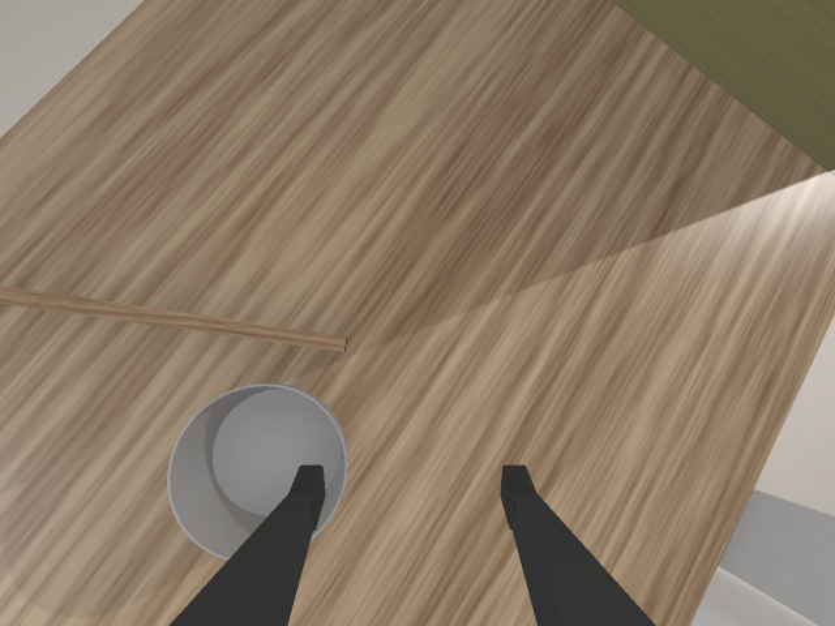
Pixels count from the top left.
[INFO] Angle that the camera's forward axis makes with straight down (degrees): 10
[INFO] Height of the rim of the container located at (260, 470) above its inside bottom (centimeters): 4
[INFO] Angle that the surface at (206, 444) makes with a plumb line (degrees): 11
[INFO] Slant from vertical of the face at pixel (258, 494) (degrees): 90
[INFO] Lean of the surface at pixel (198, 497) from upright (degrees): 7
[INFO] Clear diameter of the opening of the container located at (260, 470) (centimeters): 8
